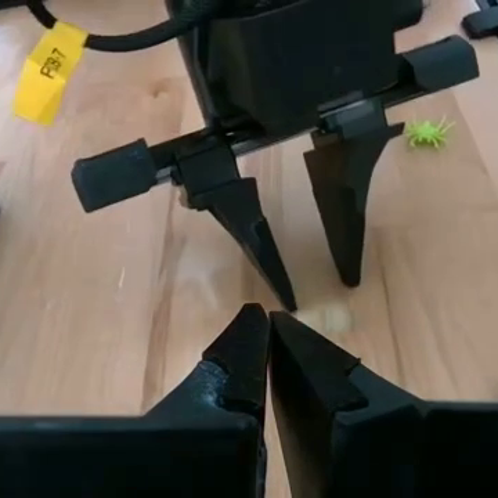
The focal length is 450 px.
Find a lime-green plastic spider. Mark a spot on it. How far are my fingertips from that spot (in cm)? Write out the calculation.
Where the fingertips would meet: at (259, 332), depth ≈ 11.0 cm
Lime-green plastic spider: at (425, 133), depth ≈ 27.6 cm
Forward = object depth - fingertip depth = 27.6 - 11.0 = 16.6 cm
Right of the fingertips ≈ 11.8 cm
Down from the fingertips ≈ -9.4 cm
Total distance = sqrt(forward^2 + right^2 + down^2) = sqrt(16.6^2 + 11.8^2 + (-9.4)^2) = 22.4 cm
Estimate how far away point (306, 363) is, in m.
0.074
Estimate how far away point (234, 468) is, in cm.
3.7
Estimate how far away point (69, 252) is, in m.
0.279
